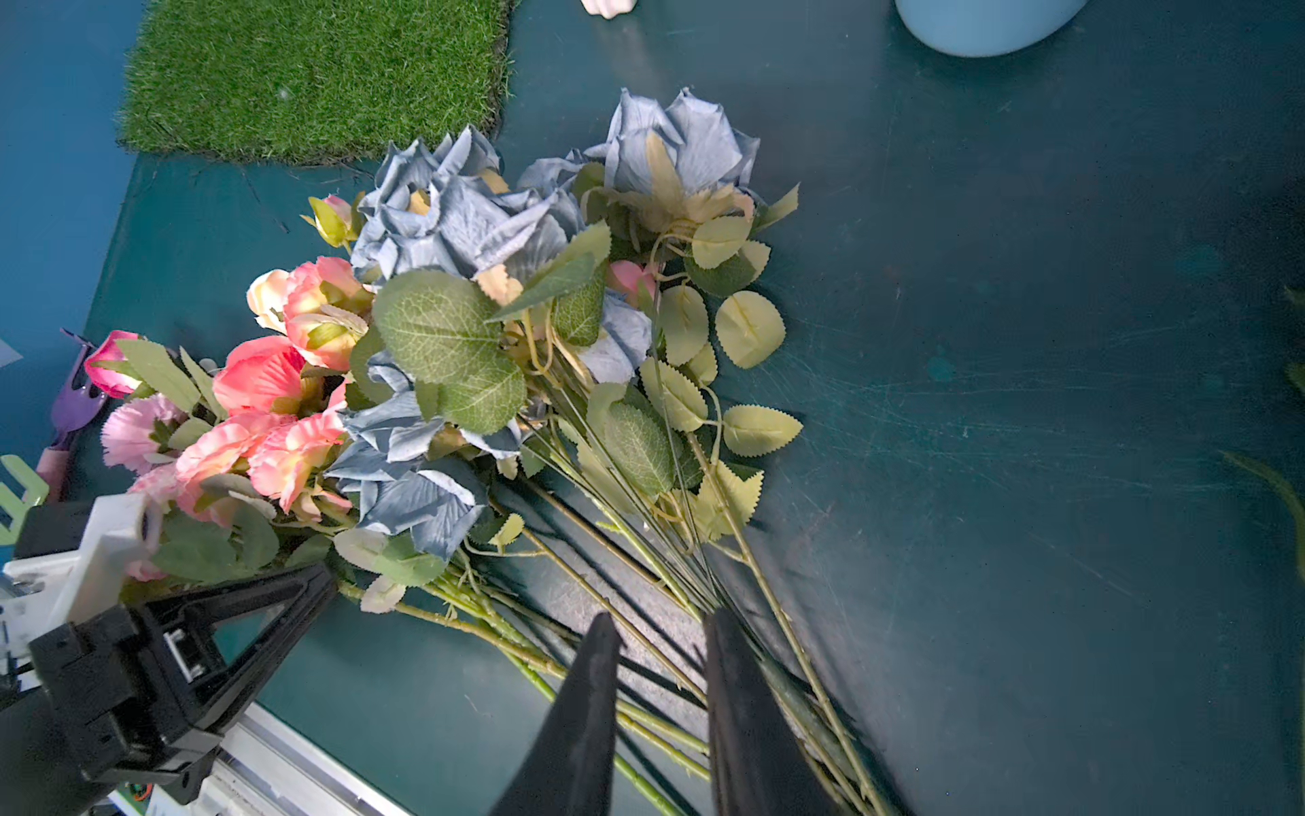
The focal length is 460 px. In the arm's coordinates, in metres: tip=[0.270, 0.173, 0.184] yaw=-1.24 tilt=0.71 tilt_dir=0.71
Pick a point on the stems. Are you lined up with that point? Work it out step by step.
Stems: at (707, 579)
Going straight down, the gripper lands at: (741, 546)
Gap right in the picture ≈ -0.020 m
Gap up in the picture ≈ -0.018 m
Picture right, in the arm's axes = (cos(yaw), sin(yaw)) = (cos(-1.24), sin(-1.24)) = (0.325, -0.946)
Picture up, in the arm's axes = (-sin(yaw), cos(yaw)) = (0.946, 0.325)
Move = gap right · picture right + gap up · picture up = -0.020 · (0.325, -0.946) + (-0.018) · (0.946, 0.325) = (-0.024, 0.013) m
New position = tip + move = (0.270, 0.173) + (-0.024, 0.013) = (0.246, 0.186) m
Distance to move = √((-0.024)² + 0.013²) = 0.027 m
Lined up (within 0.02 m)? 0.027 ≥ 0.02, so no
